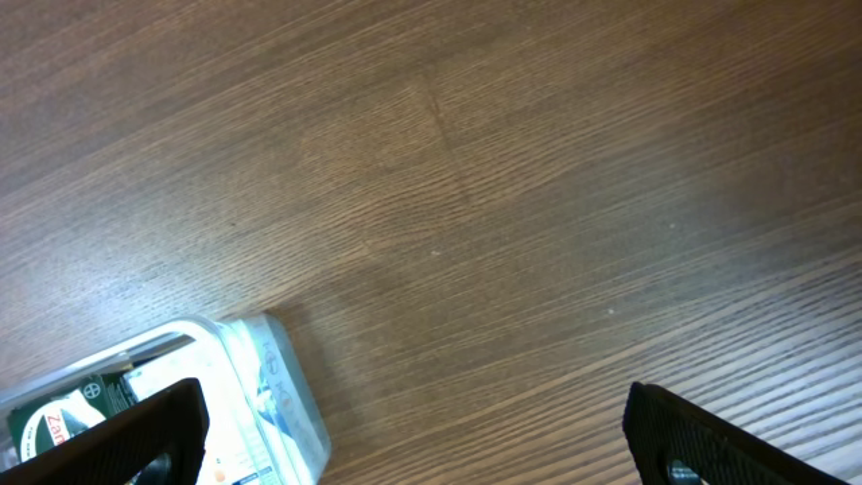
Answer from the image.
Prompt: how far ahead along the gripper direction is the container at <276, 396>
Roughly is fine.
Response: 13 cm

Prompt: Sideways move to line up with the container at <276, 396>, please. Roughly is fine.
Response: Left by 9 cm

